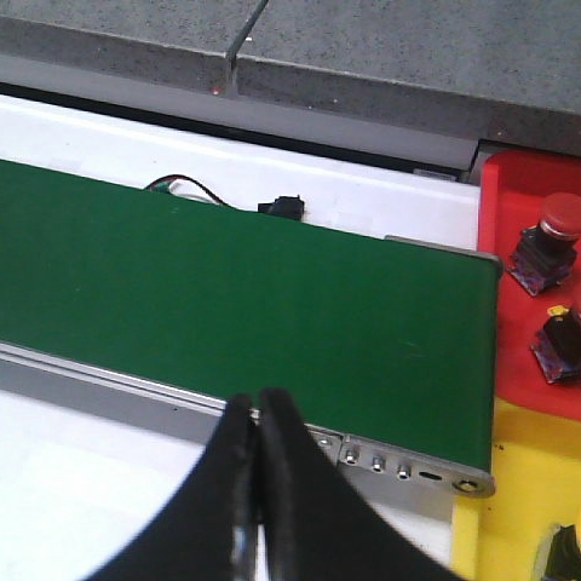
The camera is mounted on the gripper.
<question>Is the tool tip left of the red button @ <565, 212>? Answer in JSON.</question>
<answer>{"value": true}</answer>
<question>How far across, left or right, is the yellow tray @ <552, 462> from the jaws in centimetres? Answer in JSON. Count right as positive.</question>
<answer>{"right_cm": 18.5}</answer>
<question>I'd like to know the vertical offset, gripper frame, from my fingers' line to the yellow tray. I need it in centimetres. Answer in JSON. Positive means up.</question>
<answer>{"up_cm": -17.2}</answer>
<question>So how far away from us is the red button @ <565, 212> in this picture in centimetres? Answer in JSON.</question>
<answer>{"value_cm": 41.4}</answer>
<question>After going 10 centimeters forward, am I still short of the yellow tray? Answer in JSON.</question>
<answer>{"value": true}</answer>
